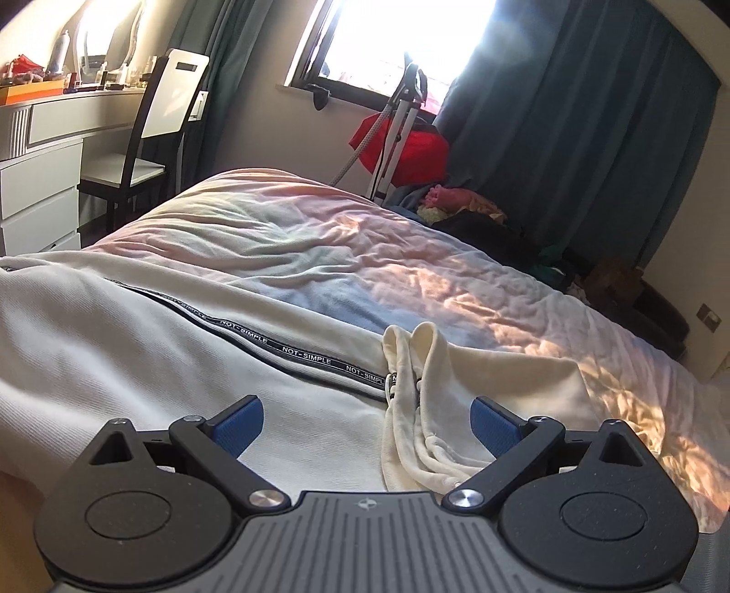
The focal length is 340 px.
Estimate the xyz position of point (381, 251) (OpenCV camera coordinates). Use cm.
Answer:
(2.2, -11.6, 57.9)

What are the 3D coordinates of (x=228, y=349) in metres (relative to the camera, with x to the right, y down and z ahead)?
(-0.109, 0.024, 0.247)

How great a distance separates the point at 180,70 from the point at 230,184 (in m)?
0.86

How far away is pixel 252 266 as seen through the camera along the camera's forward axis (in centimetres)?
40.2

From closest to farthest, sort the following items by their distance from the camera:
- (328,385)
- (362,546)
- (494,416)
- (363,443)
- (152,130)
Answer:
(362,546) → (494,416) → (363,443) → (328,385) → (152,130)

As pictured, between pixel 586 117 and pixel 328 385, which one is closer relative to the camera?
pixel 328 385

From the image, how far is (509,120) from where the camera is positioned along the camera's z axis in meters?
1.37

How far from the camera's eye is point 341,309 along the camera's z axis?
0.40m

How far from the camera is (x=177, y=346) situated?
0.709 ft

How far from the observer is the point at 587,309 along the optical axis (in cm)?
76.3

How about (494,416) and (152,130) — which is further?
(152,130)

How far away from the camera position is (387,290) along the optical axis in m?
0.49

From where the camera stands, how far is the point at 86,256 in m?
0.28

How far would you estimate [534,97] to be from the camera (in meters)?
1.29

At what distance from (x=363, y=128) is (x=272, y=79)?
2.237ft

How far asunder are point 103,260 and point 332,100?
1.60 meters

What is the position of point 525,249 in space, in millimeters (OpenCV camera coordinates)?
(636, -279, 1255)

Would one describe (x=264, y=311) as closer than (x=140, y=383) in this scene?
No

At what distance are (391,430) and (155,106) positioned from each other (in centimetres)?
131.0

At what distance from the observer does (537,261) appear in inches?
51.56

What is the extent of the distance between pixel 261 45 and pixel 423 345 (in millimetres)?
1894

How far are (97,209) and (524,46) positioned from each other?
232.0 cm

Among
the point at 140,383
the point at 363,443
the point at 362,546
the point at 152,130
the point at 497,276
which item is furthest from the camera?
the point at 152,130
